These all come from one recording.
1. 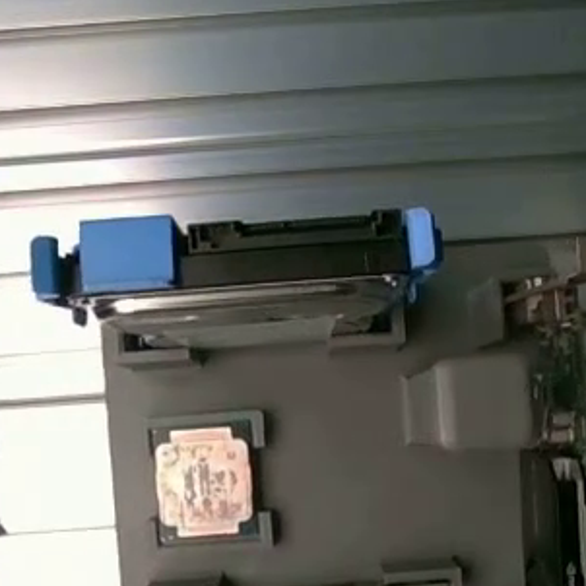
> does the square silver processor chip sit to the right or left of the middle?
Left.
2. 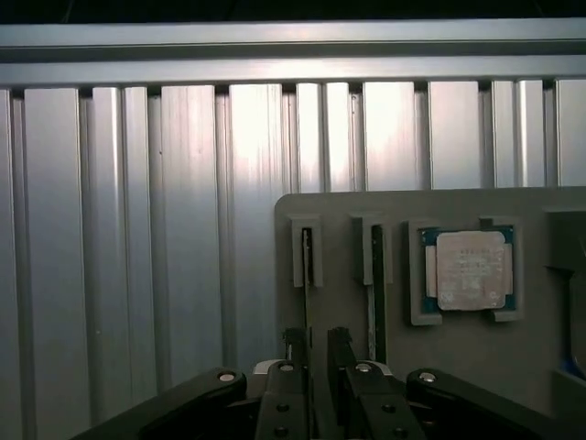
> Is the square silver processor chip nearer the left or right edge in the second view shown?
Right.
